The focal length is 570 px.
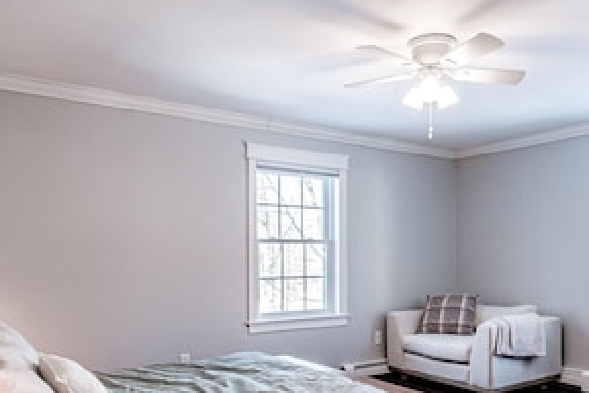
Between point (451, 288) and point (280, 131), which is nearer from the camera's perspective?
point (280, 131)

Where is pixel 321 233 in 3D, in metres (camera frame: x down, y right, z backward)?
(0.38, 0.28, -5.66)

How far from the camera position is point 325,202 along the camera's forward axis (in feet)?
18.8

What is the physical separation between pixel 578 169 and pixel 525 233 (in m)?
0.83

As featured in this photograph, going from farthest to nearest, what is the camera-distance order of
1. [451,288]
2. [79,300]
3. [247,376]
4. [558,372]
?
[451,288] → [558,372] → [79,300] → [247,376]

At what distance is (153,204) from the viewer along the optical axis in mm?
4602

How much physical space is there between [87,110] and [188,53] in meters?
1.21

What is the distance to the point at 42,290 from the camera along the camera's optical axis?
13.3 feet

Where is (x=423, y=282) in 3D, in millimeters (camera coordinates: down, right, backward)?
(972, 1449, -6254)

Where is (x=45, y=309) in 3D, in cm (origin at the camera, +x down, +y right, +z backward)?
(81, -173, -406)

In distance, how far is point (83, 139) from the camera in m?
4.35

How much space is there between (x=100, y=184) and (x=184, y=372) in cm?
174

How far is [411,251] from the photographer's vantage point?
619 centimetres

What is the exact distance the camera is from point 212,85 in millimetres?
4226

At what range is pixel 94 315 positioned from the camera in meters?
4.24

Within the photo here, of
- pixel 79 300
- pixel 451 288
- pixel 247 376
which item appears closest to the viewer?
pixel 247 376

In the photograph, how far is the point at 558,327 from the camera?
5296 mm

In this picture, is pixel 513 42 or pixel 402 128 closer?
pixel 513 42

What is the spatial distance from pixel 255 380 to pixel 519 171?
401cm

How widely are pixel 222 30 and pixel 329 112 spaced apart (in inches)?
73.6

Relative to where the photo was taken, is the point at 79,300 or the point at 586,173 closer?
the point at 79,300

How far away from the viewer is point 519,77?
3.16 metres

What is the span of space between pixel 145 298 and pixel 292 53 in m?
2.21
